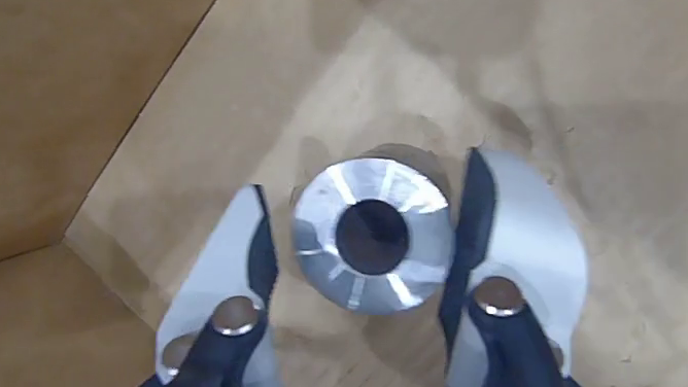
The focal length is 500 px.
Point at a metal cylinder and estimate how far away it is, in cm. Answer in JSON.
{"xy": [374, 233], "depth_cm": 11.9}
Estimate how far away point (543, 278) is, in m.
0.09
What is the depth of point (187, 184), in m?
0.18
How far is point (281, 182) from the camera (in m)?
0.17
